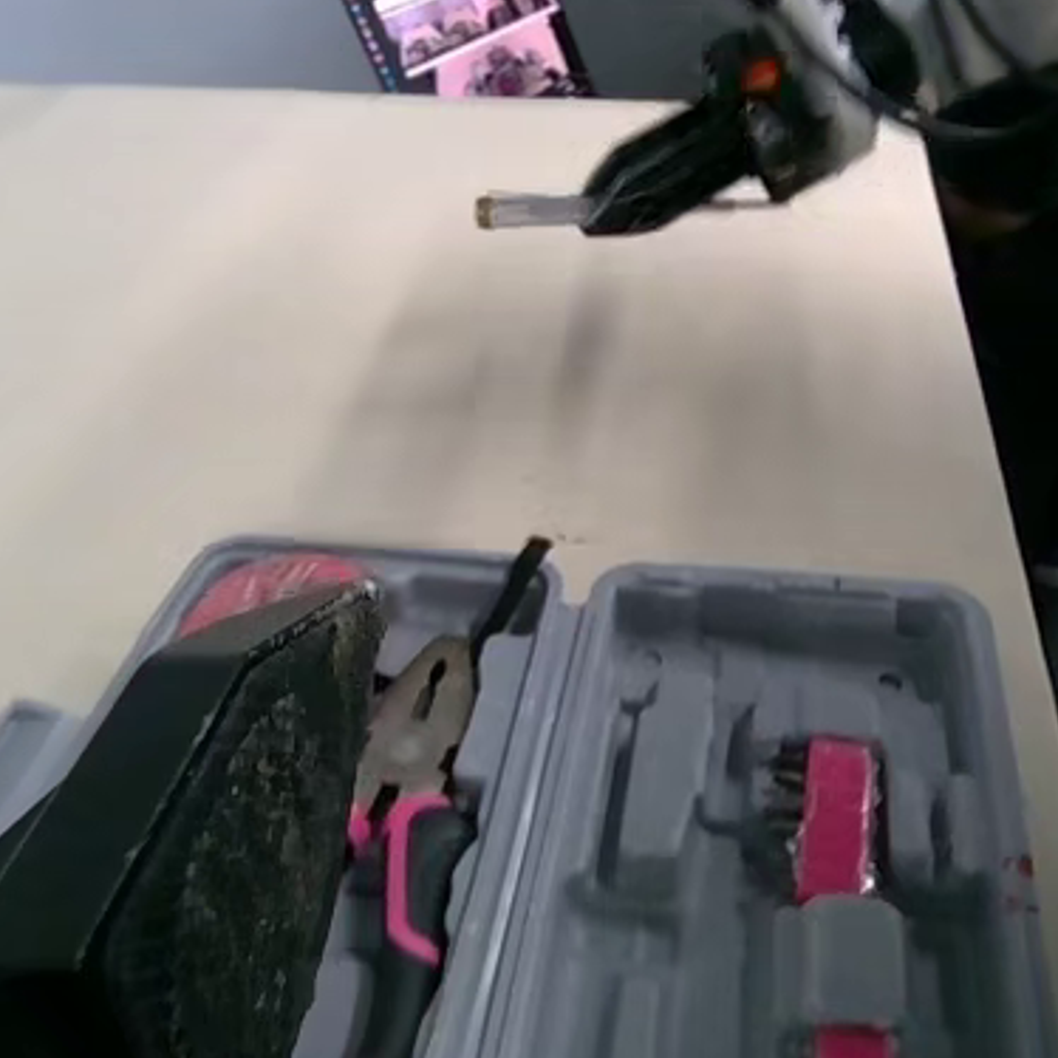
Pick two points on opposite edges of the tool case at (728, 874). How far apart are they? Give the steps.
True size ≈ 13.1 cm
Edge pixels: (459, 874), (1031, 874)
Size in the image = 1031 - 459 = 572 px
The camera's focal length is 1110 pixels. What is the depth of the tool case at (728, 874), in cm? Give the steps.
Depth = focal length * true size / size in the image = 1110 * 13.1 / 572 = 25.4 cm
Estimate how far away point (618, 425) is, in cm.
42.4
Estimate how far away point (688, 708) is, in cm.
29.6
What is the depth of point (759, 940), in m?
0.253
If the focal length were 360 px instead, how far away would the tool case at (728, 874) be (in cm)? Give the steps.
Depth = focal length * true size / size in the image = 360 * 13.1 / 572 = 8.2 cm
